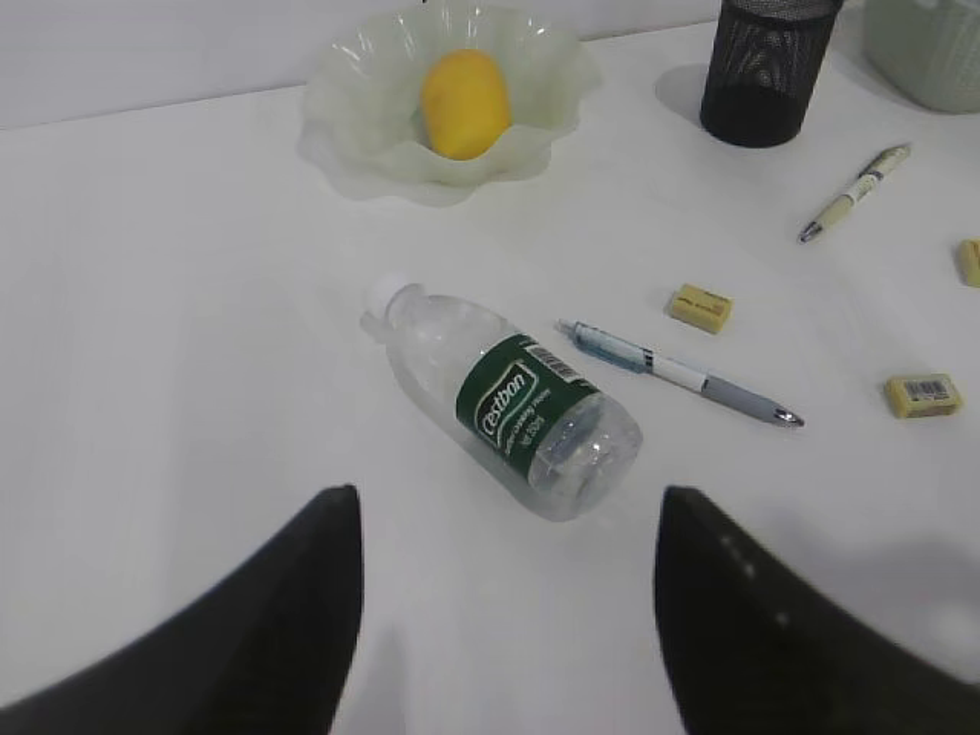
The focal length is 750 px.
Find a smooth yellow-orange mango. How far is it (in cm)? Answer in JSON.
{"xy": [464, 91], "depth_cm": 53.8}
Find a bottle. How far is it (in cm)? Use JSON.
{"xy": [562, 435], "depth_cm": 35.2}
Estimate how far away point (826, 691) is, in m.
0.067
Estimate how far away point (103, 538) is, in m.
0.379
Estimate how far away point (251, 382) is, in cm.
44.2
